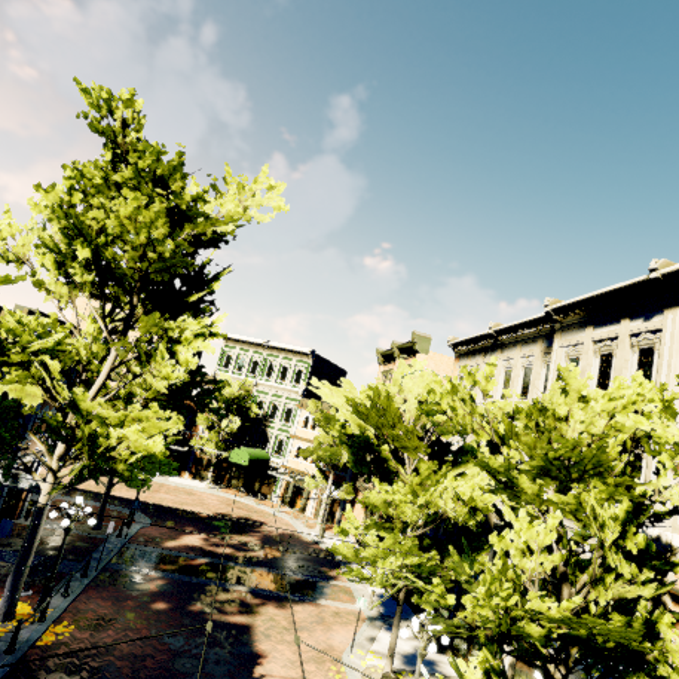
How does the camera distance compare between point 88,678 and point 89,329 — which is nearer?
point 88,678

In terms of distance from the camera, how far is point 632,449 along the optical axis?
8.43 metres

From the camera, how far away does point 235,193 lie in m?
17.9

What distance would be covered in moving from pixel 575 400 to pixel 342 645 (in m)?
15.6

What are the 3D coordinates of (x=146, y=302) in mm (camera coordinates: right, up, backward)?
(-7576, 1483, -19314)

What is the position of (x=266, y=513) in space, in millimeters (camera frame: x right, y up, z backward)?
(-5814, -14240, -39778)

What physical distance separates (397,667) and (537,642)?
12712 mm

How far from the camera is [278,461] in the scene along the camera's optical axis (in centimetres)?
4479

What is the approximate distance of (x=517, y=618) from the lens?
25.3ft

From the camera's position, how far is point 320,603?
22.9 metres

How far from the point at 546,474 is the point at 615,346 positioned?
8.26 metres

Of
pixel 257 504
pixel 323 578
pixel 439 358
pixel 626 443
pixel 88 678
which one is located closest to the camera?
pixel 626 443

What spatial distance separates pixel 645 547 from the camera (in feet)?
20.9

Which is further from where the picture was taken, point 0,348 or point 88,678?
point 88,678

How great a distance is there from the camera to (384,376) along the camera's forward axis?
135 feet

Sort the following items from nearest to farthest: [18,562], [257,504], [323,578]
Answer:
1. [18,562]
2. [323,578]
3. [257,504]

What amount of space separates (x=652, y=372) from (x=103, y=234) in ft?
53.6

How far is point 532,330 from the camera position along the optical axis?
64.0 feet

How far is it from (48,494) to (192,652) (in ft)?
23.0

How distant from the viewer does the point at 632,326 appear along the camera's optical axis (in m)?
13.7

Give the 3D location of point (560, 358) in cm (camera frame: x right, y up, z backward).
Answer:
(820, -71, -1707)

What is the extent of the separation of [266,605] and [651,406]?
66.1 feet

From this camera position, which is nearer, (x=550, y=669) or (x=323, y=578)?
(x=550, y=669)
